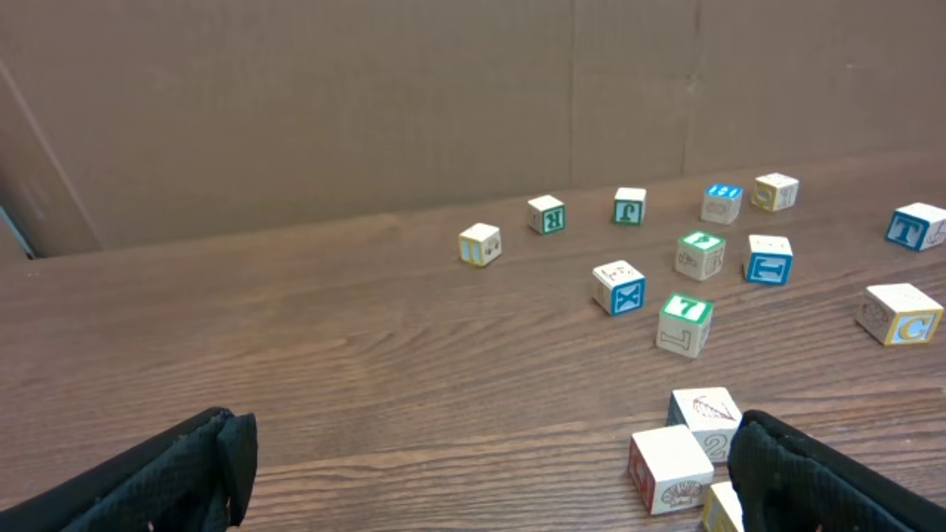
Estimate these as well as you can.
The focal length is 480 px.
What's the distance between the gripper's fingertips and the yellow-faced cube at (x=481, y=243)? -> 14.6 in.
How far does the block at (x=897, y=312) sit from the gripper fingertips? -> 14.0 in.
